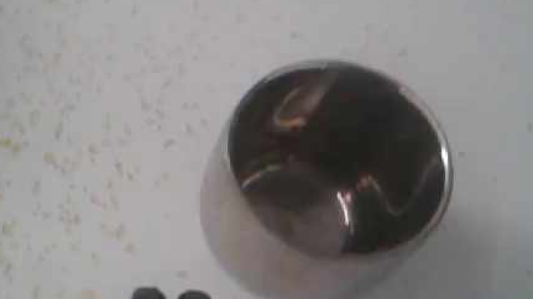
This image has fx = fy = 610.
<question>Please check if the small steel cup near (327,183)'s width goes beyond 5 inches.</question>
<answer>no</answer>
